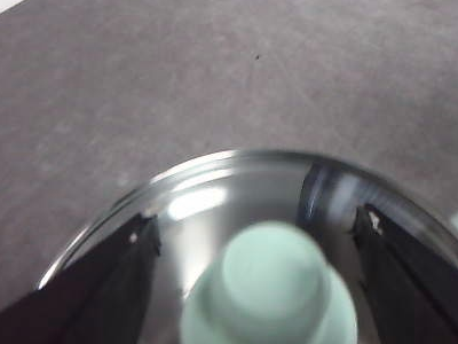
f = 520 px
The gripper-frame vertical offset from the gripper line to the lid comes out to 19mm down.
